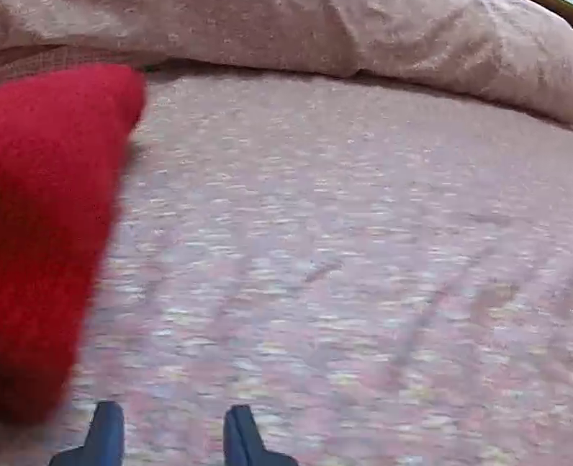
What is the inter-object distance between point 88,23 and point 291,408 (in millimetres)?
420

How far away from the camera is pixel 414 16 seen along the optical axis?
0.503 metres

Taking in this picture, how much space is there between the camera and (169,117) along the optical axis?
374mm

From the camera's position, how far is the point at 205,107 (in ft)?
1.307

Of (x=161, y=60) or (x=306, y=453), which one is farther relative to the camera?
(x=161, y=60)

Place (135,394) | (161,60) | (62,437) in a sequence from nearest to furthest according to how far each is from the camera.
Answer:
(62,437)
(135,394)
(161,60)

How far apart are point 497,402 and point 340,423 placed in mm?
77

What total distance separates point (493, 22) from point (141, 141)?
54.8 centimetres

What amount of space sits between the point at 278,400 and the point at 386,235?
137 millimetres

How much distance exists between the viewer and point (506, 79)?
0.554 m

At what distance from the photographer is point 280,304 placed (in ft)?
0.657

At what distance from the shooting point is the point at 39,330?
0.122 meters

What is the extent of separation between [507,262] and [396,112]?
0.780 ft

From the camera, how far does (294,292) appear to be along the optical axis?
20.8cm

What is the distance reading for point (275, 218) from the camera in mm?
263

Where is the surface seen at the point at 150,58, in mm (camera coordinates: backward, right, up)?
(-452, -140, 200)

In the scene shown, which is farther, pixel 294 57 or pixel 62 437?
pixel 294 57

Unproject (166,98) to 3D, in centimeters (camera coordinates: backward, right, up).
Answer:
(-40.9, -11.0, 13.5)

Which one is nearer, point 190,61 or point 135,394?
point 135,394

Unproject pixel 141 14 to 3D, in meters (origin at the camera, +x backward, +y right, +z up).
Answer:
(-0.406, -0.134, 0.235)

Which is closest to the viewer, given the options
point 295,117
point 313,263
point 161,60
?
point 313,263

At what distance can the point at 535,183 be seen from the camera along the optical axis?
14.94 inches

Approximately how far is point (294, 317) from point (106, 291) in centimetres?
8.8
